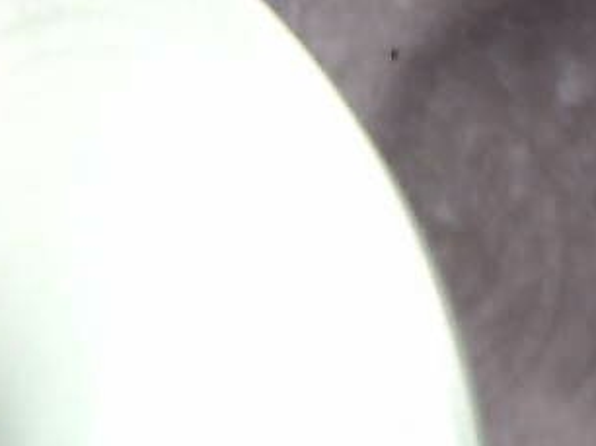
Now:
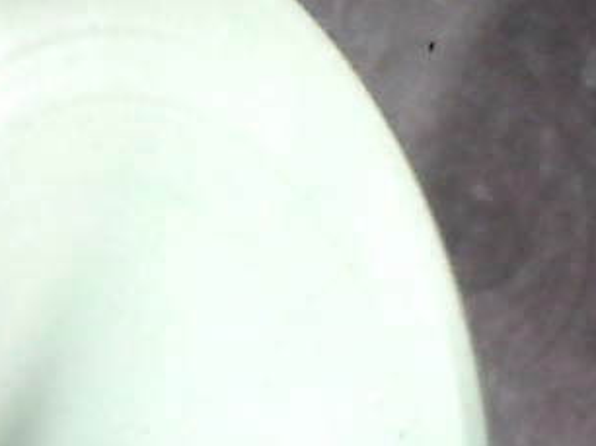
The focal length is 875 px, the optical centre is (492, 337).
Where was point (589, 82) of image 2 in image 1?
[565, 97]
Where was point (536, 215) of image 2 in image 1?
[506, 239]
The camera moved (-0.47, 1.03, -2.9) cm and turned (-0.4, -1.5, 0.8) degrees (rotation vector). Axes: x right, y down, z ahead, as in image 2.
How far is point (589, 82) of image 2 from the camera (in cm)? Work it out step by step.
In image 1: (565, 97)
Lens distortion: small
Without the rotation = (565, 97) rotated by (0.4, 1.5, -0.8) degrees = (585, 89)
Parallax in y = 89 − 82 = 7 px, too small to triangulate
Depth ≈ 33.5 cm
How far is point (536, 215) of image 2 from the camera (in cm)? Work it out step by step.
In image 1: (506, 239)
Lens distortion: small
Without the rotation = (506, 239) rotated by (0.4, 1.5, -0.8) degrees = (528, 232)
Parallax in y = 232 − 215 = 17 px
Pixels from centre = 232 − 337 = -105 px
Depth = (focal length × move down − pixels from centre × move ahead) ÷ parallax = (875 × 1.03 − (-105) × (-2.9)) ÷ 17 = (901.25 − 304.5) ÷ 17 = 596.75 ÷ 17 = 35.1 cm
